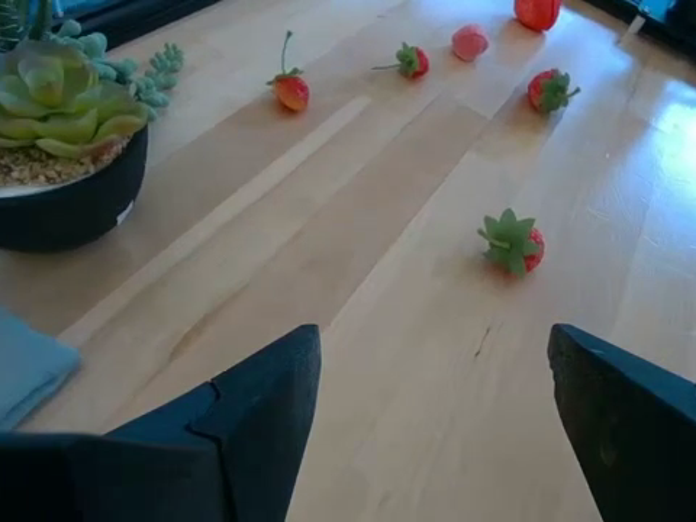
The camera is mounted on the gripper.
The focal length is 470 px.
Between the surface at [579, 479] and the surface at [64, 41], what's the distance?
1. 338 mm
2. 726 mm
1.
Need the closer of the surface at [399, 231] and the surface at [64, 113] to the camera.
1. the surface at [64, 113]
2. the surface at [399, 231]
1.
Which is the closer of the two, the surface at [457, 184] or the surface at [47, 371]?
1. the surface at [47, 371]
2. the surface at [457, 184]
1.
Give an estimate of the distance between the surface at [399, 231] and the surface at [64, 113].
1. 104 mm
2. 188 mm
2.
The surface at [457, 184] to the surface at [47, 371], how far?
1. 270 mm
2. 816 mm
3. 564 mm
4. 390 mm
1.
How far from the camera would you say the surface at [64, 41] is?
1. 239 mm
2. 750 mm
3. 423 mm
1.
